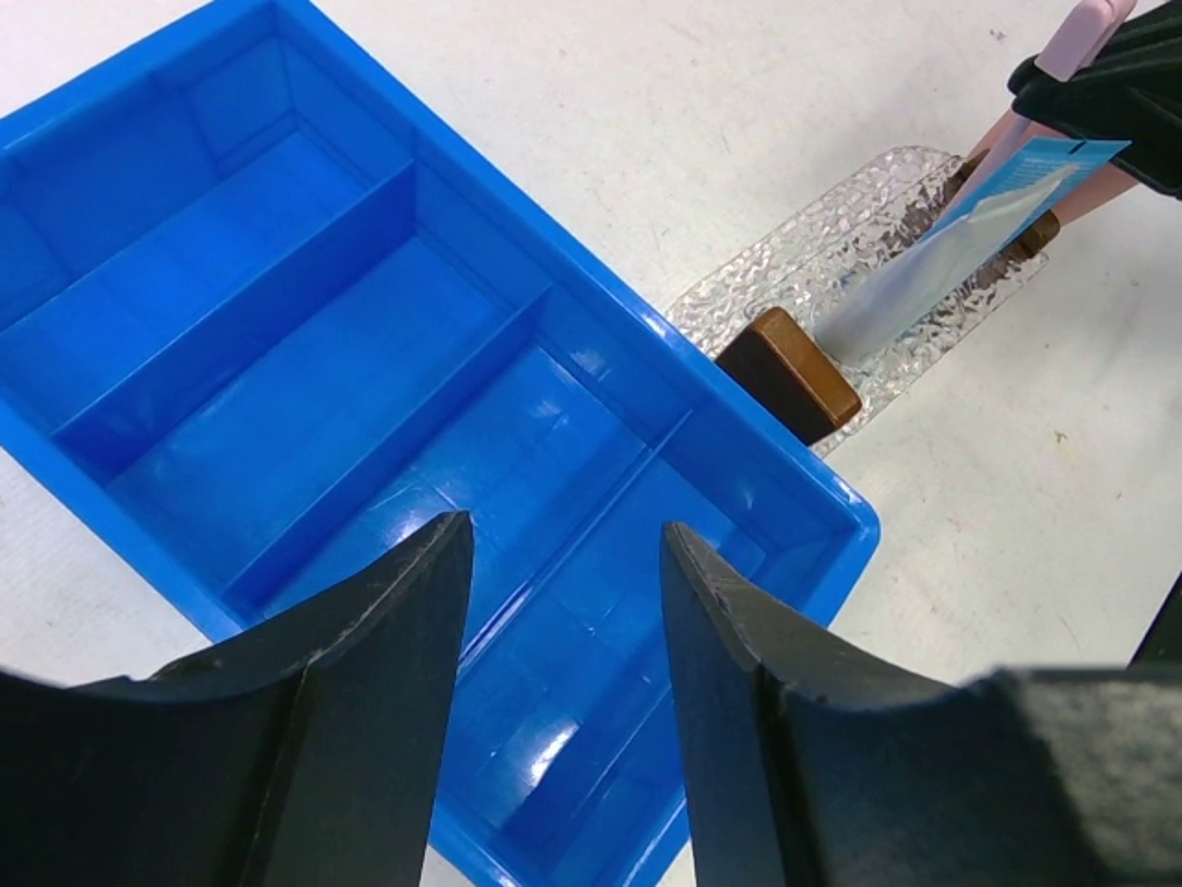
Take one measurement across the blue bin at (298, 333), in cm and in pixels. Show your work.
Actual span ~ 19.6 cm
Edges: (207, 633), (568, 237)
Span in the image = sqrt((568 - 207)**2 + (633 - 237)**2) = 536 px
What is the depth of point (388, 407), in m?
0.344
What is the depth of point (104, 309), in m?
0.325
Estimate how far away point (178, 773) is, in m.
0.051
